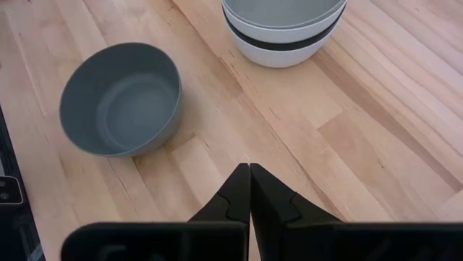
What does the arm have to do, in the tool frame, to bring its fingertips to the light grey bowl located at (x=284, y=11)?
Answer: The hand-frame displacement from the fingertips to the light grey bowl located at (x=284, y=11) is 7.4 cm right, 10.4 cm up and 31.6 cm forward.
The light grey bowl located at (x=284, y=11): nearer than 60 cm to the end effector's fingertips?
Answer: Yes
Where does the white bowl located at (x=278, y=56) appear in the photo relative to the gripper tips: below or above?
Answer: The white bowl located at (x=278, y=56) appears above the gripper tips in the photo.
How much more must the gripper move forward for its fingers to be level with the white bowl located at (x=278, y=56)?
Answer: Looks like 22.5 cm.
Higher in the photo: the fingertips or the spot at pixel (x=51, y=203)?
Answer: The fingertips are higher in the photo.
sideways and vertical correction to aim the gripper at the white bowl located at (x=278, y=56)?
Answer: The move is 5.2 cm right and 4.0 cm up.
